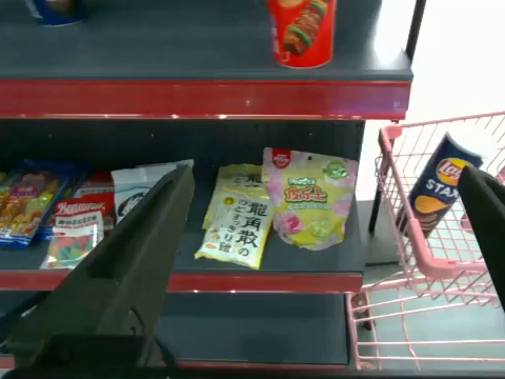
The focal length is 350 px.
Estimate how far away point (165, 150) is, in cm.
83.4
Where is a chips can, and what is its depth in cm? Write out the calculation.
Location: (302, 17)
Opposite edges: (273, 34), (334, 34)
Size in pixels = 334 - 273 = 61 px
Physical size: about 6.4 cm
Distance = focal length * physical size / size in pixels = 350 * 6.4 / 61 = 36.7 cm
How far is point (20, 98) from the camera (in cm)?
37.9
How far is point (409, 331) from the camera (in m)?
1.12
